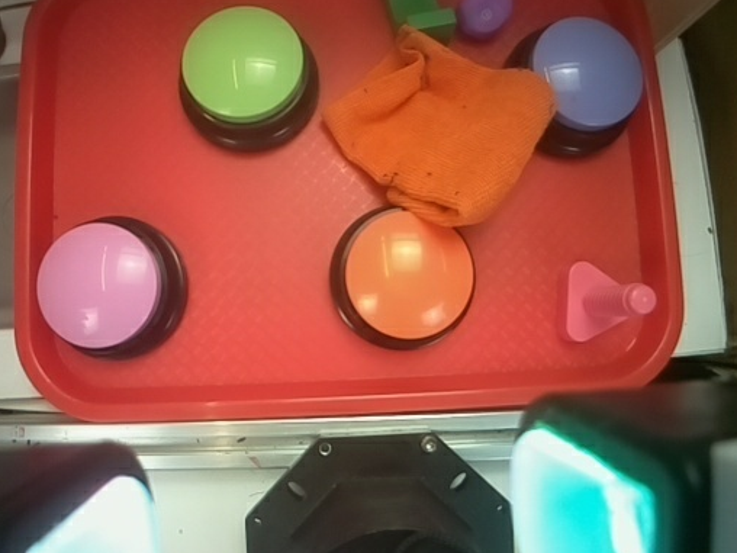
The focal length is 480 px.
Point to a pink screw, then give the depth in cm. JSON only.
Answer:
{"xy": [599, 301], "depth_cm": 27.5}

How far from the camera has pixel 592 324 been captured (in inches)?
11.36

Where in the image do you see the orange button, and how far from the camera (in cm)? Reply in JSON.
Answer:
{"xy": [405, 276], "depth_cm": 26.5}

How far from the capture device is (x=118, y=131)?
294 millimetres

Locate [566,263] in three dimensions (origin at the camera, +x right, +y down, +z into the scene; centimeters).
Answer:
(12.5, -0.8, 30.7)

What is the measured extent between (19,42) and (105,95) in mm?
79

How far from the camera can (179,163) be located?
29.4cm

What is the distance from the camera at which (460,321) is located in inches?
10.78

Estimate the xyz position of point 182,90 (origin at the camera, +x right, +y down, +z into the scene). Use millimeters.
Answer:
(-112, -112, 282)

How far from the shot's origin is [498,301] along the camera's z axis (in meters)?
0.30

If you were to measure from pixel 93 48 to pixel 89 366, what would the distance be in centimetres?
20.6

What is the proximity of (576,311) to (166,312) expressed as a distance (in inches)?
9.54

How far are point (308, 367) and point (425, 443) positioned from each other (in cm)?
8.1

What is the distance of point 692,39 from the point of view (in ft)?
1.10

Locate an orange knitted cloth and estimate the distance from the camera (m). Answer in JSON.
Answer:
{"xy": [443, 127], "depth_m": 0.282}

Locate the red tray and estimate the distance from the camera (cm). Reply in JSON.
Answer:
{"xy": [87, 366], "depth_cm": 27.5}

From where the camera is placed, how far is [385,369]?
0.949ft

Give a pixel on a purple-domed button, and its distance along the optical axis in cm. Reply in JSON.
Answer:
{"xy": [585, 79], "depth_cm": 28.4}

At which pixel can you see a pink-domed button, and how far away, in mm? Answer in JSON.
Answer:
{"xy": [105, 285], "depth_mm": 250}

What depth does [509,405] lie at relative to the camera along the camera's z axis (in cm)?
28.7
